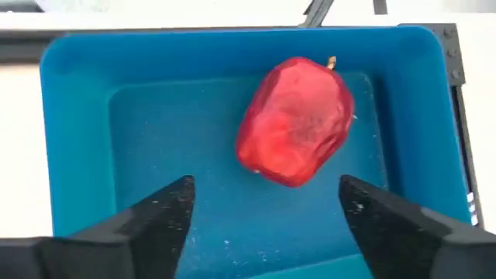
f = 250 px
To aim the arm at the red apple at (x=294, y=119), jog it 0.020m to the right and 0.013m up.
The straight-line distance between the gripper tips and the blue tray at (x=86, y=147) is 0.139m.
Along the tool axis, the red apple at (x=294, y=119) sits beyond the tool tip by 0.057m.
